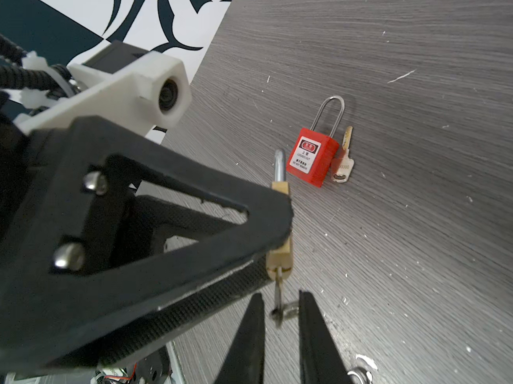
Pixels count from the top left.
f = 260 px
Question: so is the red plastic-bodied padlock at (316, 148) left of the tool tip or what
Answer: no

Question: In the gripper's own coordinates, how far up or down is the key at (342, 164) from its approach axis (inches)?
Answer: Move 1.3 inches down.

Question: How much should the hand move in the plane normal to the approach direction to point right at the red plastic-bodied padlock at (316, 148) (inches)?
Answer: Go 1.4 inches right and 0.8 inches down.

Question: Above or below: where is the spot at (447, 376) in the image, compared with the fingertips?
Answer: The spot at (447, 376) appears below the fingertips in the image.

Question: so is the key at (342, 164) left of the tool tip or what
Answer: no

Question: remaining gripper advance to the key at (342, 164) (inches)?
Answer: Around 6.1 inches forward.

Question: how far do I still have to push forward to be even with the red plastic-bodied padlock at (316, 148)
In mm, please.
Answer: It's 167 millimeters.

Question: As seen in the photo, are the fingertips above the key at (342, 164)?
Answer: No.

